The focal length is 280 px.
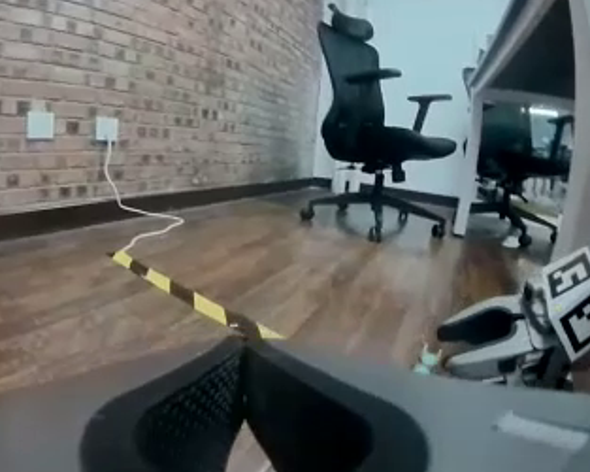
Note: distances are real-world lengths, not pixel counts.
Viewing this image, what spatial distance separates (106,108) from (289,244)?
871 mm

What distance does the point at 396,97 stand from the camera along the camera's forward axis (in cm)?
211.8

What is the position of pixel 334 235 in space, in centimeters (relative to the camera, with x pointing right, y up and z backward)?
(16.7, 0.3, -121.1)

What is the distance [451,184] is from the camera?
2145 mm

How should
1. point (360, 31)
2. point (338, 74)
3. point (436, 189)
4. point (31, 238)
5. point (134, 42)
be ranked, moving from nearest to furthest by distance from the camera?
point (31, 238) → point (134, 42) → point (338, 74) → point (360, 31) → point (436, 189)

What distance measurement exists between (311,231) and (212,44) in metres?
1.080

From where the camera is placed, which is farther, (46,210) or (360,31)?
(360,31)

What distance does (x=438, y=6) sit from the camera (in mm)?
1781

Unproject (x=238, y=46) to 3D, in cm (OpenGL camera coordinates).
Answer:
(-29.4, 109.1, -139.2)

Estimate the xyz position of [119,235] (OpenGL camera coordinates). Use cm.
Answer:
(-61.6, -0.9, -88.6)

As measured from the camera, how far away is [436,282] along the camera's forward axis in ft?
2.733

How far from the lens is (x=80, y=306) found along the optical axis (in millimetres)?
476

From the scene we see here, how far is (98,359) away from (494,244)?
1562mm

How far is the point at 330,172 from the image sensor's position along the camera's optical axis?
2.574 meters

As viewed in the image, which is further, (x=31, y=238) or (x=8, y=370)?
(x=31, y=238)

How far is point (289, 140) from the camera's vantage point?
213.6 cm

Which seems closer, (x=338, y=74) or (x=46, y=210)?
(x=46, y=210)

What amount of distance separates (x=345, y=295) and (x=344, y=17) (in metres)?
1.463

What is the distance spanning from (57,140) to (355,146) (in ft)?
3.928

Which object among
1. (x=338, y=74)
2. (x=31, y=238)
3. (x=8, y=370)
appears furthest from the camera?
(x=338, y=74)

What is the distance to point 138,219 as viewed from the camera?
3.526 feet

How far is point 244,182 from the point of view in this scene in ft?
5.718

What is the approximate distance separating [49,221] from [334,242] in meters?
1.056
